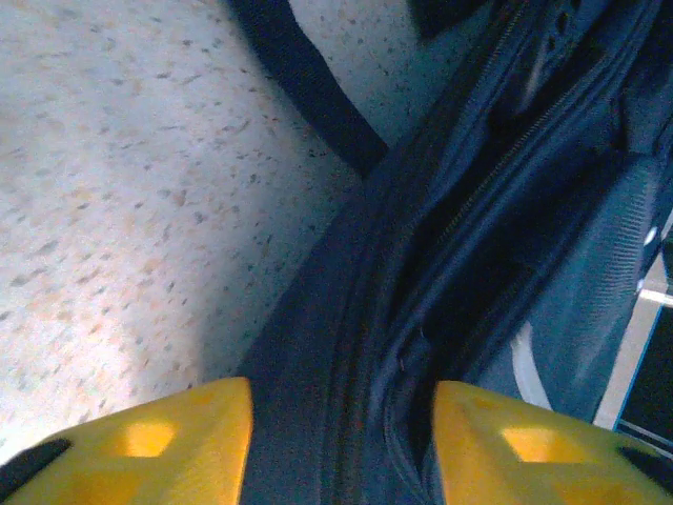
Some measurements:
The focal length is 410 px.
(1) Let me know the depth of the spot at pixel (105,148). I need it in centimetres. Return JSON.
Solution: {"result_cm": 12.4}
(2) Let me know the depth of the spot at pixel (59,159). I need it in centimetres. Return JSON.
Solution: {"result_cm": 11.7}
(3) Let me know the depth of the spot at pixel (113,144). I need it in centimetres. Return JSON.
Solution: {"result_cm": 12.5}
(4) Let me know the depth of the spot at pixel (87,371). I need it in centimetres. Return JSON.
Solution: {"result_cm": 13.4}
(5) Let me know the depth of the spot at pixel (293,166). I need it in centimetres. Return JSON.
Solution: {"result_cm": 16.8}
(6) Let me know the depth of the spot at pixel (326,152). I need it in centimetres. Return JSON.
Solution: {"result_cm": 17.6}
